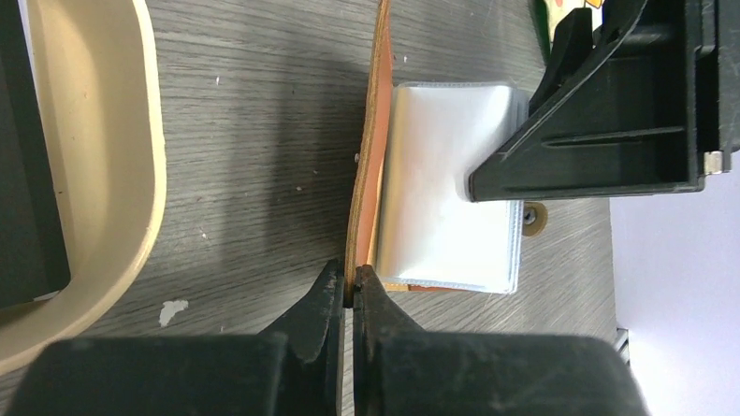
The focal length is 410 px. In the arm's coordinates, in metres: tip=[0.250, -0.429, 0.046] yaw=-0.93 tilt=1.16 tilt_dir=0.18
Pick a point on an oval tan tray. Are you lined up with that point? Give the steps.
Oval tan tray: pixel (93, 41)
Spot straight below the gripper: (299, 273)
Error right in the image ≈ -0.082 m
Error up in the image ≈ 0.064 m
Image right, in the arm's axes = (cos(yaw), sin(yaw)) = (cos(-0.93), sin(-0.93)) = (0.598, -0.802)
Image up, in the arm's axes = (-sin(yaw), cos(yaw)) = (0.802, 0.598)
Move = error right × image right + error up × image up = -0.082 × (0.598, -0.802) + 0.064 × (0.802, 0.598) = (0.002, 0.104) m
Goal = tip + move = (0.250, -0.429) + (0.002, 0.104) = (0.252, -0.325) m
Distance to move = √(0.002² + 0.104²) = 0.104 m
Lined up (within 0.02 m)? 0.104 ≥ 0.02, so no
